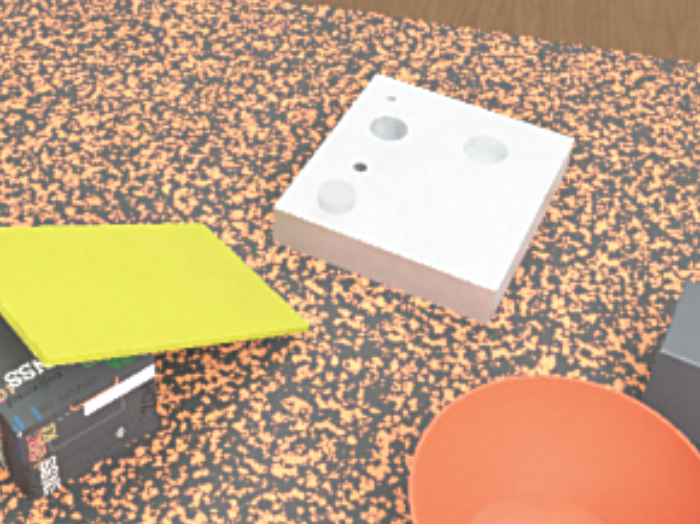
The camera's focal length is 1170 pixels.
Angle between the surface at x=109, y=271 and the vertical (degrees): 61
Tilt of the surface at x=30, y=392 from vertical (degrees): 90
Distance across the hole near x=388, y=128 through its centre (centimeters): 2
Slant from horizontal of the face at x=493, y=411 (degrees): 68
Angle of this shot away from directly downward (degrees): 44
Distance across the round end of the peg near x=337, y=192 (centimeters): 2
